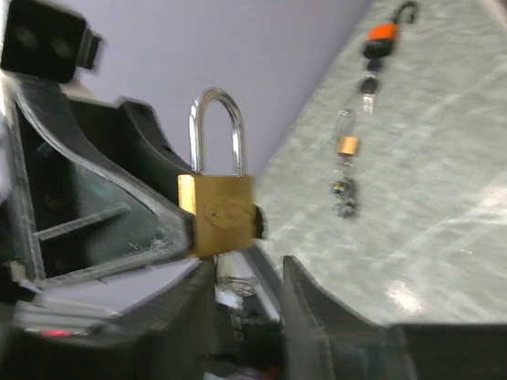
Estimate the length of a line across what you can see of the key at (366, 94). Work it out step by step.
Physical span ≈ 5.1 cm
Edges: (363, 110), (371, 76)
Span in pixels = √((371 − 363)² + (110 − 76)²) = 35 px
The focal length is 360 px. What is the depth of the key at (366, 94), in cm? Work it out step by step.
Depth = focal length × physical span / span in pixels = 360 × 5.1 / 35 = 52.5 cm
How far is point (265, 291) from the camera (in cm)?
60.2
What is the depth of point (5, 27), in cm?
17.9
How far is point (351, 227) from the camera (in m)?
0.502
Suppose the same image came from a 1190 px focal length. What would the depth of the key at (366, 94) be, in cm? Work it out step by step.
Depth = focal length × physical span / span in pixels = 1190 × 5.1 / 35 = 173.4 cm
